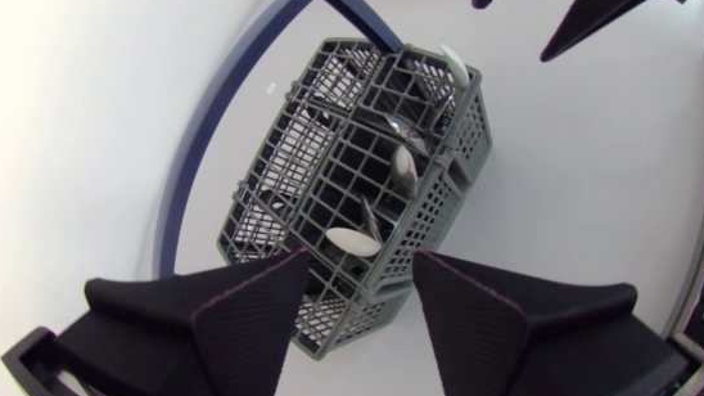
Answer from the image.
Report the depth value at the surface at x=364, y=211. I need it in centimetres. 17.8cm
Find the depth of the surface at x=328, y=360. I need it in centimetres. 30.5cm
Which is more close to camera, the surface at x=141, y=67 or the surface at x=369, y=275? The surface at x=369, y=275
Work out how far the surface at x=168, y=41 is from the camera's viewpoint. I need it in centimetres. 48.2cm
Compared with the surface at x=541, y=37, is the surface at x=377, y=270 closer to the camera? Answer yes or no. Yes
Based on this photo, what's the distance between the surface at x=141, y=67 and the surface at x=541, y=37, in centimetres? 71.7cm
